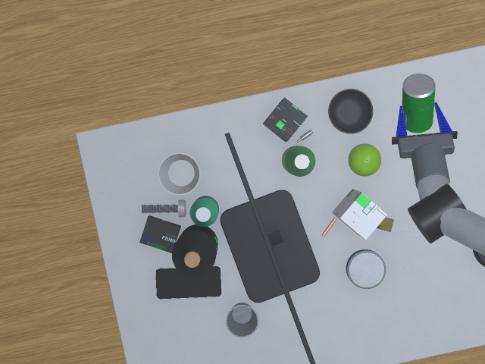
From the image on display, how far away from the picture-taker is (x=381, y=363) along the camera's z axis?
2255mm

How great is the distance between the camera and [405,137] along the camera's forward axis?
204.6cm

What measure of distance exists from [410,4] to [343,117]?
2.831ft

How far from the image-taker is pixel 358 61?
9.725ft

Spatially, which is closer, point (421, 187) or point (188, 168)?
point (421, 187)

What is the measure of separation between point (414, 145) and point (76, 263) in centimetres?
130.7

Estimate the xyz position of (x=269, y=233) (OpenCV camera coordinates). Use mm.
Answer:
(59, 114, 2225)

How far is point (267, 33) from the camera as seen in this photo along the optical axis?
116.52 inches

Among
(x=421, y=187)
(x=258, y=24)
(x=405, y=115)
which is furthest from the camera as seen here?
(x=258, y=24)

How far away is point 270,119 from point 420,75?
12.72 inches

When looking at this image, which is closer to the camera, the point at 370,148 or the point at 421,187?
the point at 421,187

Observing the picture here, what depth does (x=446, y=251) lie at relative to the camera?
88.44 inches

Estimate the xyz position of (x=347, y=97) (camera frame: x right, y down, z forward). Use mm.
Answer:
(232, -186, 2227)

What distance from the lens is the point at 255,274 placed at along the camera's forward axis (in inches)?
88.03

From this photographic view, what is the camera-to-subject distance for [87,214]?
2977 mm

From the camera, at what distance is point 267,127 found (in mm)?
2209

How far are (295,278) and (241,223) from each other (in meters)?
0.173
